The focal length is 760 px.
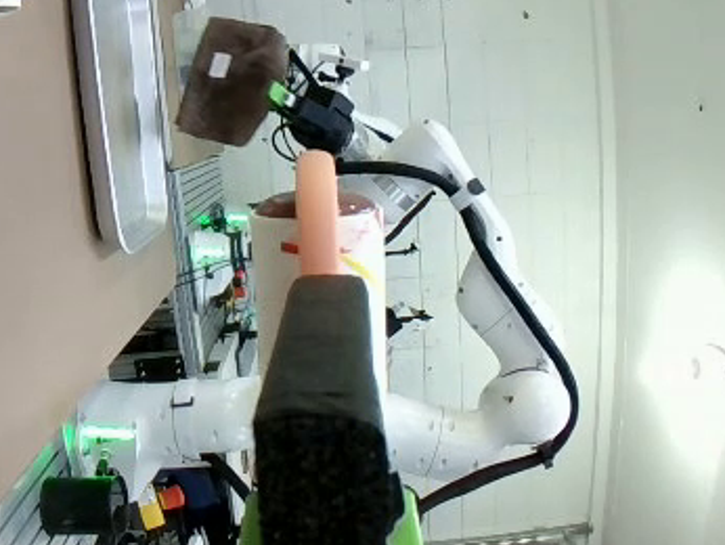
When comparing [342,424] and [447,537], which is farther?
[447,537]

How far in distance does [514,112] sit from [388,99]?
660 millimetres

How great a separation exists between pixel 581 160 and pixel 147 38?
3.260 meters

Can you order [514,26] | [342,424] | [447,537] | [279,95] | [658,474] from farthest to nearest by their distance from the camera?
[447,537] > [514,26] > [658,474] > [279,95] > [342,424]

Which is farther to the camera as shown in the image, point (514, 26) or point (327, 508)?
point (514, 26)

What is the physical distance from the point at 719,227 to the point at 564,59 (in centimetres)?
142.2

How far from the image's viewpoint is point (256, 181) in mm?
3742

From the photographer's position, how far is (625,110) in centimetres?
360.4

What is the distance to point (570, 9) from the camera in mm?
3773

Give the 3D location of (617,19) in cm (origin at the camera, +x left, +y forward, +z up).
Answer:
(-129.1, 352.9, 124.8)

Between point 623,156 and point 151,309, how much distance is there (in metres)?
3.206

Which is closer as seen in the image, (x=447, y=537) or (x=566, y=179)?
(x=566, y=179)

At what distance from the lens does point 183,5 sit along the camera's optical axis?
2338 mm

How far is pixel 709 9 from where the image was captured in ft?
8.649

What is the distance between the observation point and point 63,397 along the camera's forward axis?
65.7 cm

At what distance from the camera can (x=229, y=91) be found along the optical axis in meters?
0.942

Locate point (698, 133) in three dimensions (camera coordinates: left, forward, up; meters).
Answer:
(-1.386, 2.889, 0.567)

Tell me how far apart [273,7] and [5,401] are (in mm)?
3555

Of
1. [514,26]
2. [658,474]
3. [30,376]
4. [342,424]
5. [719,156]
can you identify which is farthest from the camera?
[514,26]

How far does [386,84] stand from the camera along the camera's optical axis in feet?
12.636

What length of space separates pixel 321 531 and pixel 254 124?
888 millimetres

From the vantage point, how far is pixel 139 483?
1.082m

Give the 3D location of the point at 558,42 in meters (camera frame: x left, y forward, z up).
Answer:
(-1.048, 3.808, 1.197)
